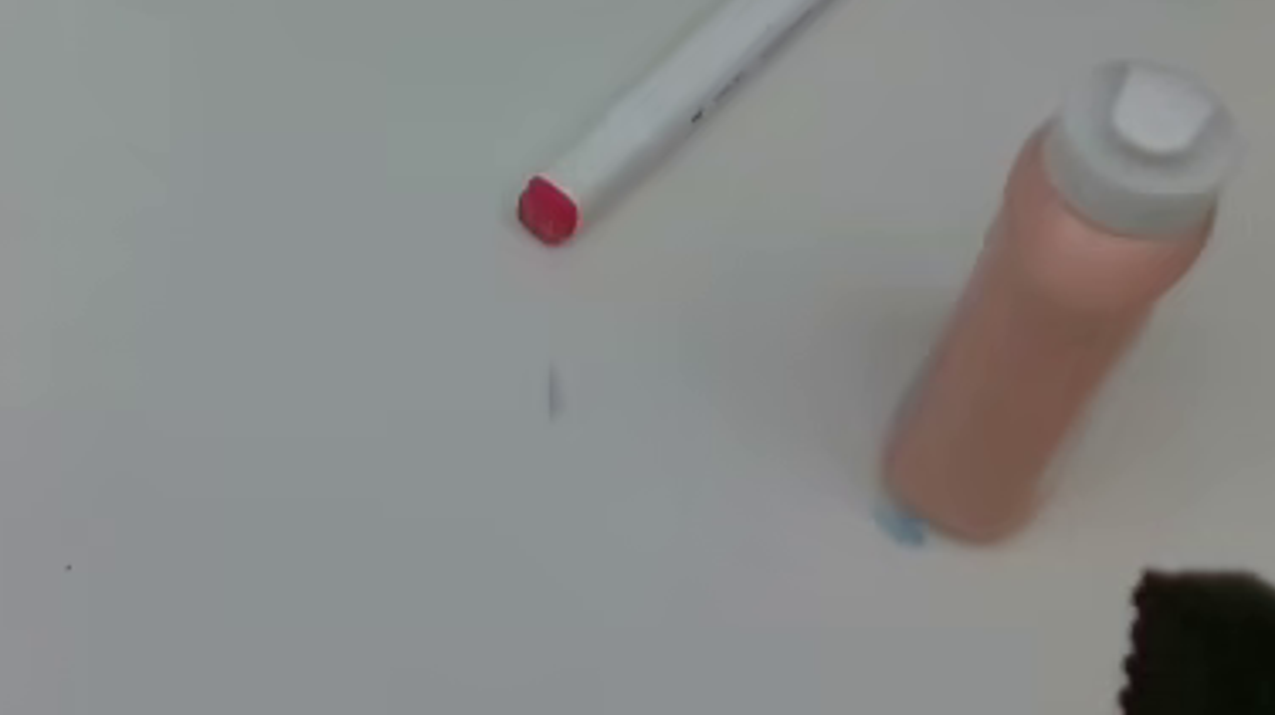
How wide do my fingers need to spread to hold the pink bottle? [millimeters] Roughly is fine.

It's about 28 mm across.

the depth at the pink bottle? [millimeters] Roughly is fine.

It's 325 mm away.

